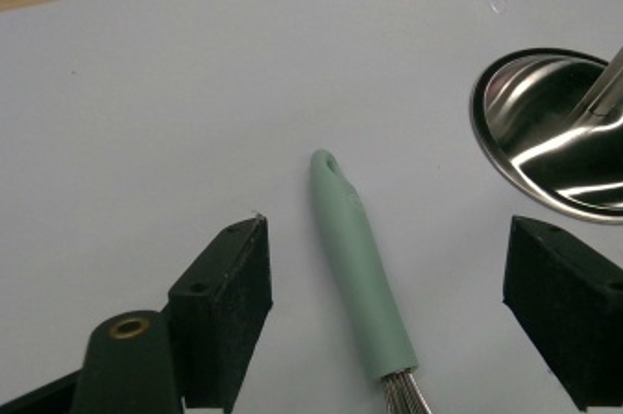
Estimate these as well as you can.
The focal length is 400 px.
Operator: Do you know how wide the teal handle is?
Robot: 0.022 meters
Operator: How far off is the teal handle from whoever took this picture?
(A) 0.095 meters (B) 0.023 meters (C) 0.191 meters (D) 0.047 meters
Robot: (C)
